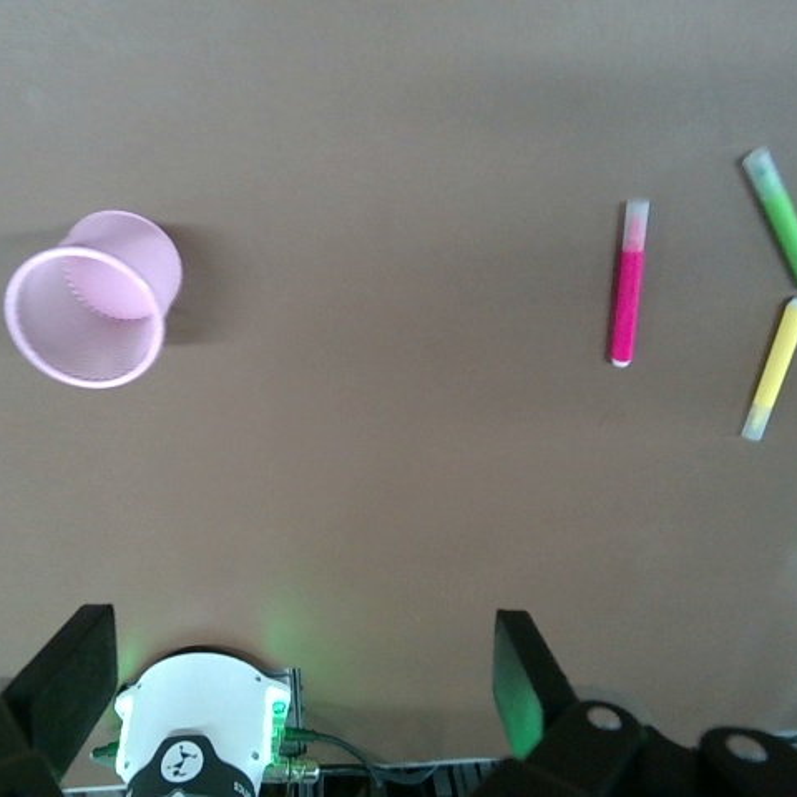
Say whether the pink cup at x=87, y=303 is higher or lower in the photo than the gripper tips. Higher.
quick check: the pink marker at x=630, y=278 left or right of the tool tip Right.
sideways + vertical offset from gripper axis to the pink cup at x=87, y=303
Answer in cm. Left 17.6 cm, up 11.0 cm.
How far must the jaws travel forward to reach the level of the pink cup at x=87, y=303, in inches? 12.2 in.
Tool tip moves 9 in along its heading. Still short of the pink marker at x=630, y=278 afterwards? Yep.
